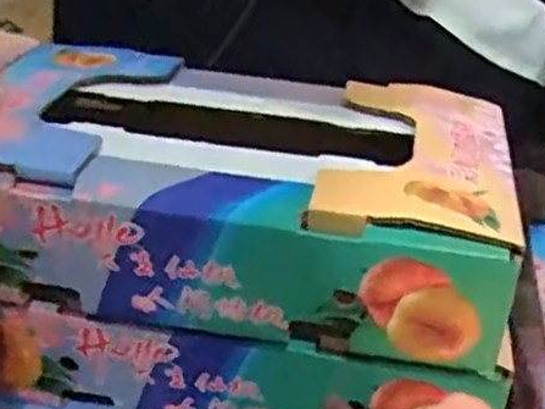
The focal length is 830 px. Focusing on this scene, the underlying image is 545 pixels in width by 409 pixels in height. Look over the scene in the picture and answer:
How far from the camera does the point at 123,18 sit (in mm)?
982

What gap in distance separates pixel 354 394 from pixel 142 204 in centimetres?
19.1

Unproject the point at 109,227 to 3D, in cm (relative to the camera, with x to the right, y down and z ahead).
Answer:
(-9.8, 1.4, 50.8)

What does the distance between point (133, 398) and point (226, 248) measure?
15.7cm

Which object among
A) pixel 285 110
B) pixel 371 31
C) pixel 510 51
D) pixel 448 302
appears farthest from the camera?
pixel 371 31

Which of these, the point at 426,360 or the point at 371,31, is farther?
the point at 371,31

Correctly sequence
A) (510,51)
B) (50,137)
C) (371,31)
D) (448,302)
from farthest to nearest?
(371,31), (510,51), (50,137), (448,302)

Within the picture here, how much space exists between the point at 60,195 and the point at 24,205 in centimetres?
2.4

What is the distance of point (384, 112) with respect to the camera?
0.646 metres

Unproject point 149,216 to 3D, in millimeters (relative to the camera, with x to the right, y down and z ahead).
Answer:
(-73, 7, 497)

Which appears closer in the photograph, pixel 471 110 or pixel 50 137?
pixel 50 137

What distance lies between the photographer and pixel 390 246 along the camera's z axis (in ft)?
1.563

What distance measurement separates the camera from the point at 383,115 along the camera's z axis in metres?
0.642

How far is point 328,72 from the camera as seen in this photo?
914mm

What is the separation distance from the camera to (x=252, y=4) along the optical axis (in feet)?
2.961

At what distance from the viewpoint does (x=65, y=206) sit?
0.504m

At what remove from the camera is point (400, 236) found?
47.8 cm

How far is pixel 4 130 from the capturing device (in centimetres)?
55.5

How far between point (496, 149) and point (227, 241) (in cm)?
22.8

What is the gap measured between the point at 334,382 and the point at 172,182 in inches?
6.70

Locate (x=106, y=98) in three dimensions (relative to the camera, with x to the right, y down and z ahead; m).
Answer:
(-0.127, -0.081, 0.651)

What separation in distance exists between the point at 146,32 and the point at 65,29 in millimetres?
106

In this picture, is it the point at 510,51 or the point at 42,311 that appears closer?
the point at 42,311
